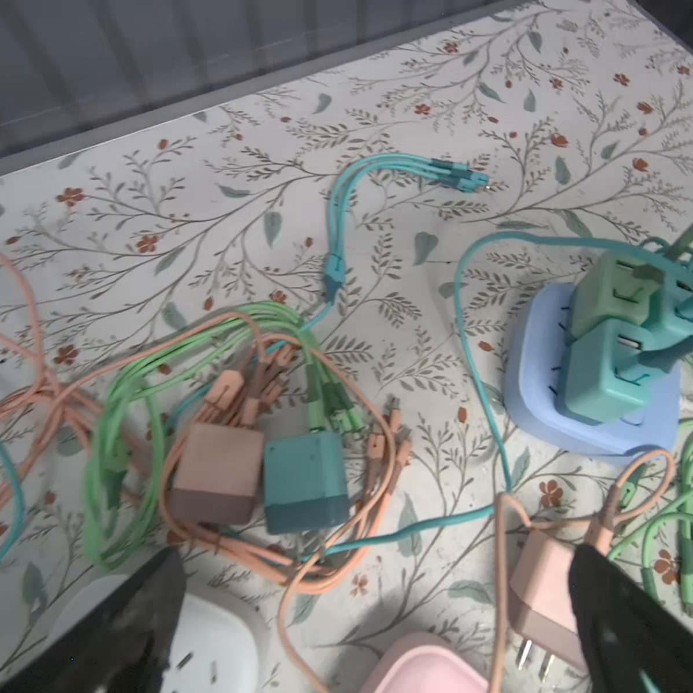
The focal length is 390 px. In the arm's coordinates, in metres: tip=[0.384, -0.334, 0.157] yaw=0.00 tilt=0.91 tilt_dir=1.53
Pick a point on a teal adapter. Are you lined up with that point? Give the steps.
Teal adapter: pixel (307, 503)
Where the gripper would land if lowered vertically: (360, 557)
Gap right in the picture ≈ -0.027 m
Gap up in the picture ≈ 0.023 m
Picture right, in the arm's axes = (cos(yaw), sin(yaw)) = (cos(0.00), sin(0.00)) = (1.000, 0.000)
Picture up, in the arm's axes = (-sin(yaw), cos(yaw)) = (0.000, 1.000)
Move = gap right × picture right + gap up × picture up = -0.027 × (1.000, 0.000) + 0.023 × (0.000, 1.000) = (-0.027, 0.023) m
New position = tip + move = (0.384, -0.334) + (-0.027, 0.023) = (0.357, -0.311) m
Distance to move = √((-0.027)² + 0.023²) = 0.035 m
Lined up (within 0.02 m)? 0.035 ≥ 0.02, so no
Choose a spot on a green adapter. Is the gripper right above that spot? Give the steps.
Green adapter: pixel (619, 284)
Where the gripper would land if lowered vertically: (360, 557)
Gap right in the picture ≈ 0.134 m
Gap up in the picture ≈ 0.119 m
Picture right, in the arm's axes = (cos(yaw), sin(yaw)) = (cos(0.00), sin(0.00)) = (1.000, 0.000)
Picture up, in the arm's axes = (-sin(yaw), cos(yaw)) = (0.000, 1.000)
Move = gap right × picture right + gap up × picture up = 0.134 × (1.000, 0.000) + 0.119 × (0.000, 1.000) = (0.134, 0.119) m
New position = tip + move = (0.384, -0.334) + (0.134, 0.119) = (0.518, -0.215) m
Distance to move = √(0.134² + 0.119²) = 0.179 m
Lined up (within 0.02 m)? 0.179 ≥ 0.02, so no
